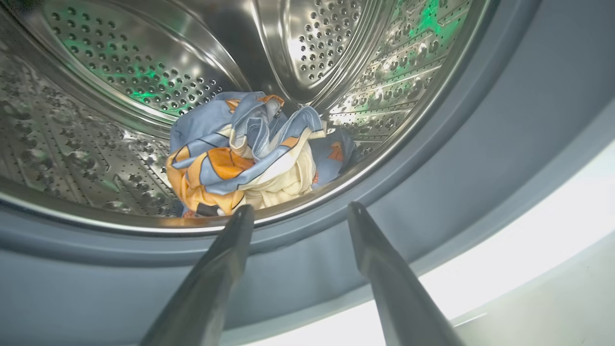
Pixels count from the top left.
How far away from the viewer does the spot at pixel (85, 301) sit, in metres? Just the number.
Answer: 0.120
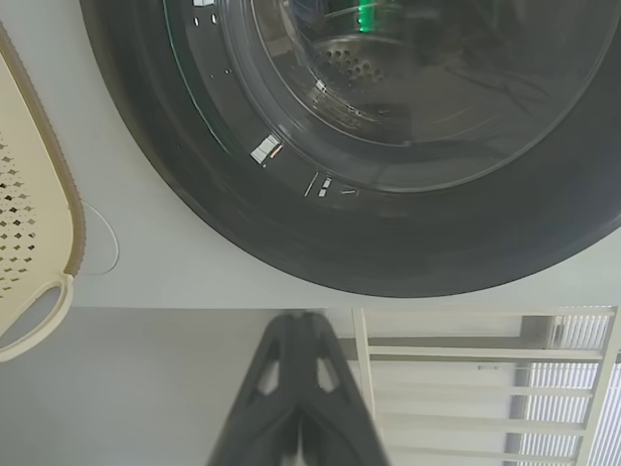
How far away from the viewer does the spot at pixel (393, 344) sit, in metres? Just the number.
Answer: 1.778
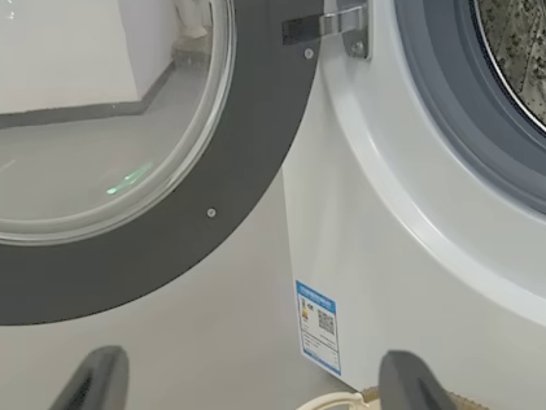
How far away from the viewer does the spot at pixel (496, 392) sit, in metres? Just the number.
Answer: 0.532
